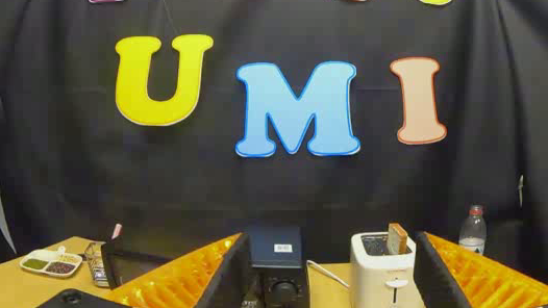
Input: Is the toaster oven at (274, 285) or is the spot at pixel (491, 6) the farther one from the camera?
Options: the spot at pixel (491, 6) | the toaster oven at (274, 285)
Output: the spot at pixel (491, 6)
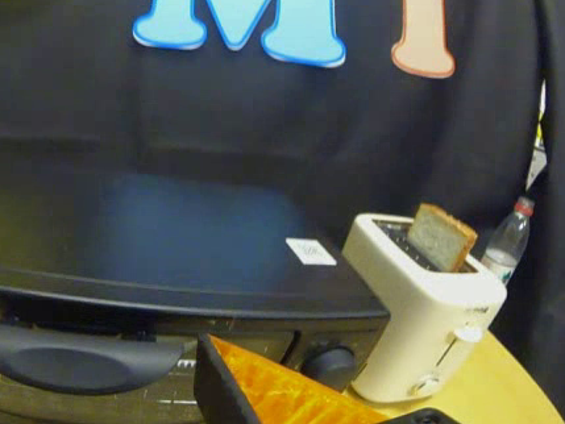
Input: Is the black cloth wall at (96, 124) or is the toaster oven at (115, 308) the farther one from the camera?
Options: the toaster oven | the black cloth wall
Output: the black cloth wall
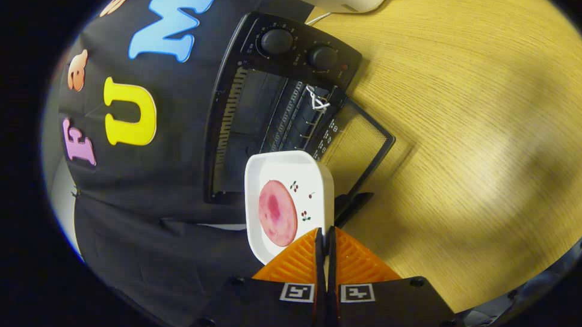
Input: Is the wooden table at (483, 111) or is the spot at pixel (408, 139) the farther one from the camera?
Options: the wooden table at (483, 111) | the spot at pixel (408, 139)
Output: the spot at pixel (408, 139)
